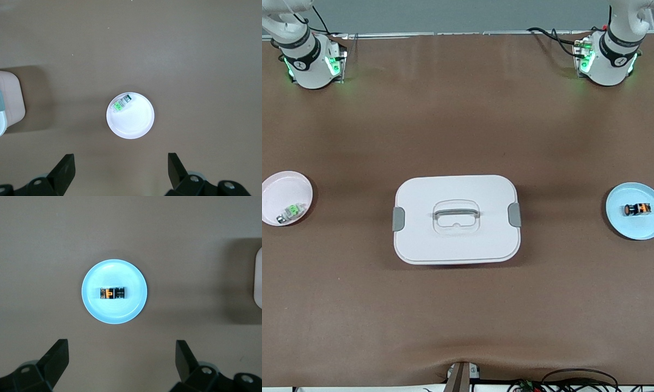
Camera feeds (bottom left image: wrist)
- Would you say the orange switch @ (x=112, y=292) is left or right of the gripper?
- Left
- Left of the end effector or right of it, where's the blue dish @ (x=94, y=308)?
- Left
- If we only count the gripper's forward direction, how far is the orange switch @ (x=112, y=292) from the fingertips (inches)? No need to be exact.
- 13 inches
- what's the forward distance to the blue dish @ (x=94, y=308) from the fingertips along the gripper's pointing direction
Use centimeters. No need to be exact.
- 37 centimeters
